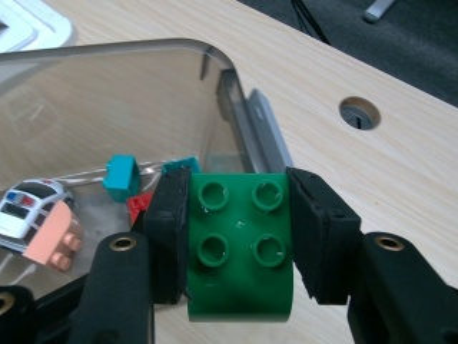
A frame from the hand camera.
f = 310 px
- Turn this picture through a half turn: is the toy police car then on the left or right of it?
= right
- If the image is turned a quarter turn clockwise, does the pink brick near [55, 241] end up lower or higher than the green four-stud brick near [238, 244]?
= higher
- Suppose wrapping paper unrolled sideways across the frame reached the green four-stud brick near [238, 244] first and the pink brick near [55, 241] second. Which edge, right or left, did it start at?
= right
- Suppose the lens is sharp at the distance of the green four-stud brick near [238, 244]. Is the toy police car blurry from being in front of the focus or behind the focus?
= behind the focus
- A robot ignoring depth compares the image sizes of the green four-stud brick near [238, 244] and the toy police car. Would it underestimate or overestimate the true size of the green four-stud brick near [238, 244] relative to the toy police car?
= overestimate
- To centre the toy police car in the next shot, should the wrist yaw left or right?
= left
